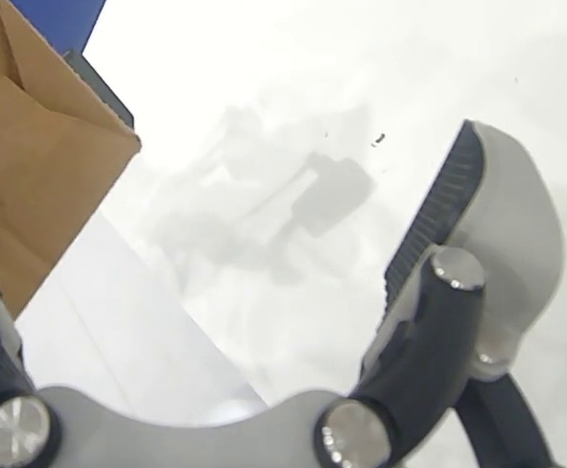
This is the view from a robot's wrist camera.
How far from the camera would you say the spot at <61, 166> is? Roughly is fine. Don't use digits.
One hundred forty-seven millimetres
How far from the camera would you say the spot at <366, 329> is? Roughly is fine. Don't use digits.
Three hundred forty millimetres
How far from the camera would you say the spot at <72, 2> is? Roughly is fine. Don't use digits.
One thousand three hundred thirteen millimetres
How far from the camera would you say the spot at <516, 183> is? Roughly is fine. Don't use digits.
Eighty-nine millimetres
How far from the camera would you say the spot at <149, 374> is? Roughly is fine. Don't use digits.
One thousand four hundred twenty-five millimetres
